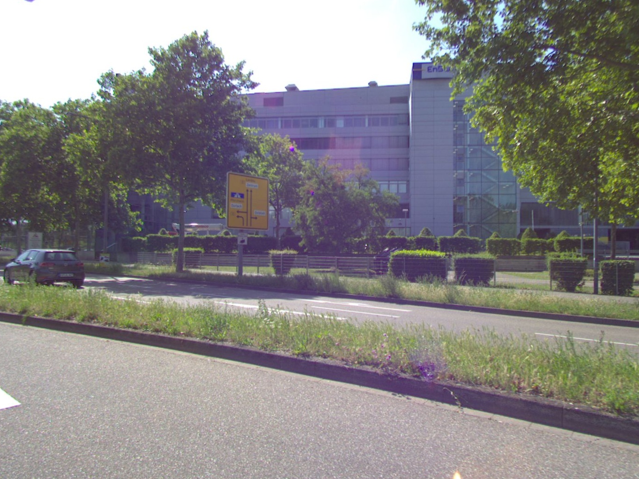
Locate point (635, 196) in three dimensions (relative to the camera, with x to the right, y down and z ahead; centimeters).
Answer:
(1277, -169, 1838)

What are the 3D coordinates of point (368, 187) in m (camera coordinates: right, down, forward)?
(4.34, -4.42, 40.43)

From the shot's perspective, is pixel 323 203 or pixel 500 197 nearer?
pixel 323 203

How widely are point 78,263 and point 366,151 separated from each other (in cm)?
6454

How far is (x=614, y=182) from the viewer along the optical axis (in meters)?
18.0

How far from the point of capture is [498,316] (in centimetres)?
1222

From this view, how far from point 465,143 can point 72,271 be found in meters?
67.0

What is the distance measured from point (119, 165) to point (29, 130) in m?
18.1

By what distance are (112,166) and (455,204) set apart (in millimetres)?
55532

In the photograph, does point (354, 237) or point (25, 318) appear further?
point (354, 237)

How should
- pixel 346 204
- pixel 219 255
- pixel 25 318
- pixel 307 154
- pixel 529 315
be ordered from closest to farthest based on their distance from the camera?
pixel 25 318 < pixel 529 315 < pixel 346 204 < pixel 219 255 < pixel 307 154

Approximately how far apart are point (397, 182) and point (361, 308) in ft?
214

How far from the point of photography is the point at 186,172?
24.7 meters

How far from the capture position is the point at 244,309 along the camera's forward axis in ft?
39.9

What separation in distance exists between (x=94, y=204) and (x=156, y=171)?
53.2 ft

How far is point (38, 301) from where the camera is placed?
30.7ft

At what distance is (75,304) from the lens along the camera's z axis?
8915 millimetres

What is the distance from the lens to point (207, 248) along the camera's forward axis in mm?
47858

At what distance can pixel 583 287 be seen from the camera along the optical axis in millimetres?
19831

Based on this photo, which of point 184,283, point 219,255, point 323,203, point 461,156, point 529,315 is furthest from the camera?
point 461,156

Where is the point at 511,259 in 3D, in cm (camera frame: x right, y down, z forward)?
(1805, 183, 4308)

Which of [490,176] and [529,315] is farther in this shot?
[490,176]

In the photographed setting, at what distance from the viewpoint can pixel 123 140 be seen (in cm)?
2467
